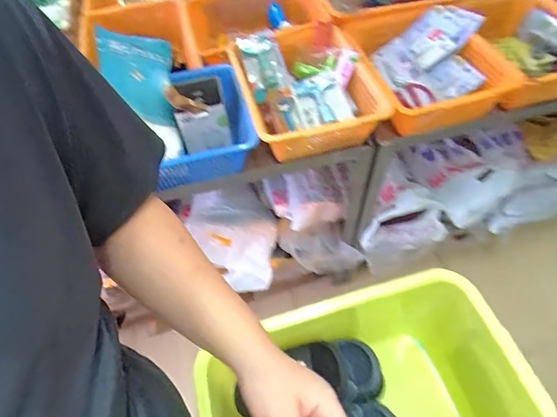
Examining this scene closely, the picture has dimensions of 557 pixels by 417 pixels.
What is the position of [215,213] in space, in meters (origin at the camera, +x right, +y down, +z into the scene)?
(-0.193, 0.014, 1.174)

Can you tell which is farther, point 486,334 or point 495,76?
point 495,76

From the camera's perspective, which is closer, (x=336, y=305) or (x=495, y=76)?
(x=336, y=305)

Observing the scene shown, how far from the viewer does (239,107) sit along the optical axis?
2.685ft

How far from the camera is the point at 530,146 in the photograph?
4.636 ft

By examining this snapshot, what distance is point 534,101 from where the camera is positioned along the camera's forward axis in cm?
90.6

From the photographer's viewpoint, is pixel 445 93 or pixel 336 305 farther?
pixel 445 93

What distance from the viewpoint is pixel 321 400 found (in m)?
0.331

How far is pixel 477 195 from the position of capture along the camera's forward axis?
4.093 ft

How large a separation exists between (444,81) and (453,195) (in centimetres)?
45.6

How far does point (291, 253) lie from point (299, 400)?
0.832 meters

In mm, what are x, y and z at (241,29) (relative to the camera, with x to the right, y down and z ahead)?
(-124, -594, 1275)

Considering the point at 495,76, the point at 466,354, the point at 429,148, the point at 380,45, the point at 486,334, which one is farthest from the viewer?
the point at 429,148

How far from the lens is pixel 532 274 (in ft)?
5.351

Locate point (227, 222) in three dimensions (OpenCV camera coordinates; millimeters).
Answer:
(-156, 43, 1171)

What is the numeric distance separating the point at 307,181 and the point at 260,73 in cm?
37.4

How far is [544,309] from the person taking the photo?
5.193 feet

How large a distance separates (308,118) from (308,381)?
68.1 centimetres

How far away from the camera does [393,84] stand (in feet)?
3.168

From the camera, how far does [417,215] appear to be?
4.097 feet

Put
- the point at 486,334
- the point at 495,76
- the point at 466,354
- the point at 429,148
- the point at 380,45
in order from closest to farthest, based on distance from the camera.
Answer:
the point at 486,334 → the point at 466,354 → the point at 495,76 → the point at 380,45 → the point at 429,148

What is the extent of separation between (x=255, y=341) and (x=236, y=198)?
34.69 inches

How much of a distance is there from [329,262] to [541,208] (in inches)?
29.01
